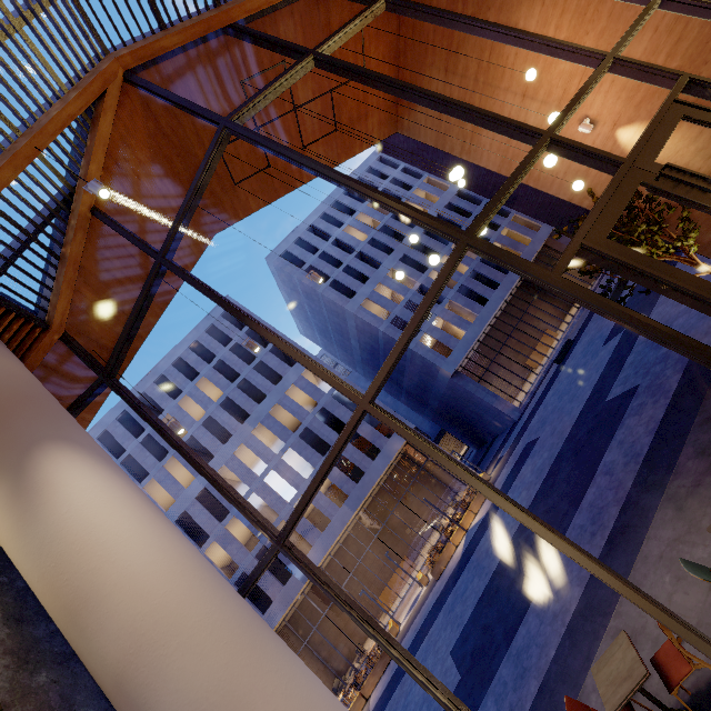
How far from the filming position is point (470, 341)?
29578mm

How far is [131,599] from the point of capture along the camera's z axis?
10.3 ft

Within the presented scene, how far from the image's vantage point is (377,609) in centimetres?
2906

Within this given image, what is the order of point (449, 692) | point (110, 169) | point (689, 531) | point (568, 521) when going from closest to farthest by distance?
1. point (449, 692)
2. point (689, 531)
3. point (110, 169)
4. point (568, 521)

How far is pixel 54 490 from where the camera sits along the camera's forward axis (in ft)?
11.9

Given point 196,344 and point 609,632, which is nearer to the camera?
point 609,632

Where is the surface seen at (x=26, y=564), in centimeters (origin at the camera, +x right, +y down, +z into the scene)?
(-313, 199, 338)

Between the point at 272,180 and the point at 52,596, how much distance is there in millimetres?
9341

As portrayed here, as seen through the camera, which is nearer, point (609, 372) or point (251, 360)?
point (609, 372)

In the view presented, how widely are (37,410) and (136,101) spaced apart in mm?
5872

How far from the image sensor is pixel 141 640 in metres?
3.00

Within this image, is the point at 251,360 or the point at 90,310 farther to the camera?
the point at 251,360

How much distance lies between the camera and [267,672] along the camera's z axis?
305 centimetres

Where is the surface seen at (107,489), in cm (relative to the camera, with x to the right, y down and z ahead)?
(-267, 144, 383)

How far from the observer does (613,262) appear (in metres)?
3.75

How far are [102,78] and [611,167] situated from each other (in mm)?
7633

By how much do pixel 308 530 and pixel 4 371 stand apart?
2342 cm

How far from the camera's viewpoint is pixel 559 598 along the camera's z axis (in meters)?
8.05

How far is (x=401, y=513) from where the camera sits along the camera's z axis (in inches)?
1253

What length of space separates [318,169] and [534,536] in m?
12.3

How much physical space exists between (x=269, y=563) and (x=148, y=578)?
1.69 m

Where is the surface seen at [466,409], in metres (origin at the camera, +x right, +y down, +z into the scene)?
(10.09, 4.92, 32.44)

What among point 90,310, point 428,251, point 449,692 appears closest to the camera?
point 449,692
